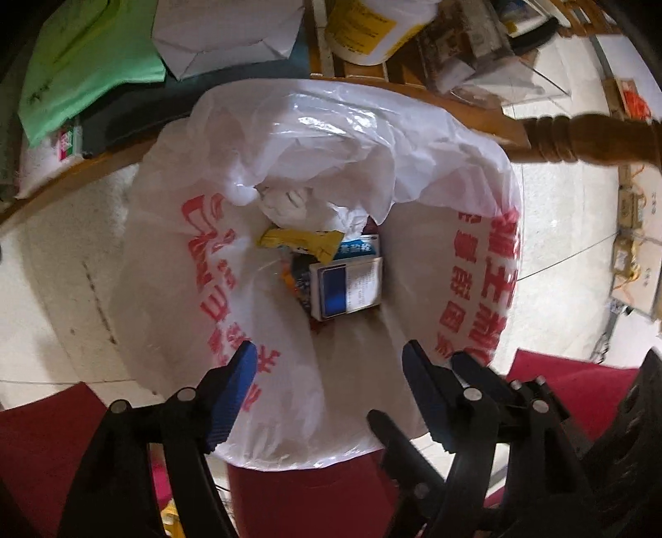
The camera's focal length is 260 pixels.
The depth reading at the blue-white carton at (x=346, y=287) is 281 millimetres.
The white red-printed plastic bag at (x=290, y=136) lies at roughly 97 millimetres from the camera.
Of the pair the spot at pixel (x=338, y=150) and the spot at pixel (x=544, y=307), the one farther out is the spot at pixel (x=544, y=307).
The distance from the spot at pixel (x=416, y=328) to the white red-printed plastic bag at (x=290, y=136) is 223 millimetres.
